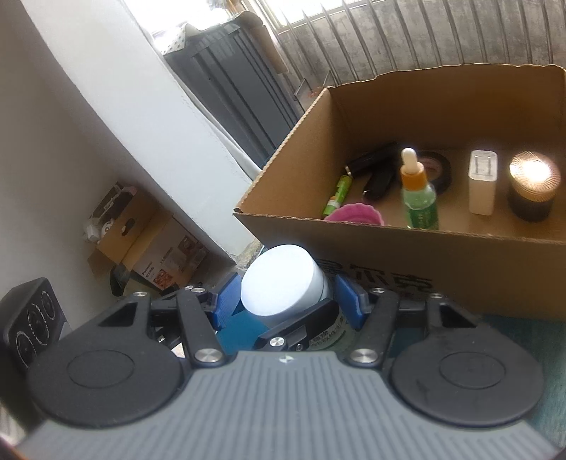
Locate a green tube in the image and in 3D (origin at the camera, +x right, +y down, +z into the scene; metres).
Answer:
(337, 196), at (0.063, -0.031, 0.334)

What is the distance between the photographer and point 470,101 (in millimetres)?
228

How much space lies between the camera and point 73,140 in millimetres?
1000

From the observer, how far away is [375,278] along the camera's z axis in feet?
0.652

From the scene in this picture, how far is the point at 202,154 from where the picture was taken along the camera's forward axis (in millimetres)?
965

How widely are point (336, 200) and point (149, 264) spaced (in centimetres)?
101.5

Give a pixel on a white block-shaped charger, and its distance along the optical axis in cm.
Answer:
(482, 187), 20.3 cm

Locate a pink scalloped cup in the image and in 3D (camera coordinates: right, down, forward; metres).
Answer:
(357,214), at (0.077, -0.008, 0.286)

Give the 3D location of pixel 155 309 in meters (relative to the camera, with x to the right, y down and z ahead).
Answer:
(-0.046, 0.030, 0.081)

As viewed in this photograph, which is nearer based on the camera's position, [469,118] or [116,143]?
[469,118]

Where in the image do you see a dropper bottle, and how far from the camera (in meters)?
(419, 197), 0.211 meters

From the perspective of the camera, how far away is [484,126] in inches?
9.35

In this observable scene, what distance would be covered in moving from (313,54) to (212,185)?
142.8cm

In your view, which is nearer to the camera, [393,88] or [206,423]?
[206,423]

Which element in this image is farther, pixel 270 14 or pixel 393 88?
pixel 270 14

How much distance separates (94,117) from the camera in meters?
0.669

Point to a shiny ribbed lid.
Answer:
(532, 191)

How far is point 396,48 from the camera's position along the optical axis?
4.460ft

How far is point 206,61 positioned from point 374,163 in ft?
3.179

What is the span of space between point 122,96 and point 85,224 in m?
0.728

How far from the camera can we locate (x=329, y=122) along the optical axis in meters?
0.331

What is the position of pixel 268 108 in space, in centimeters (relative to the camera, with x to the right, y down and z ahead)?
(-9.6, -55.7, 123.7)
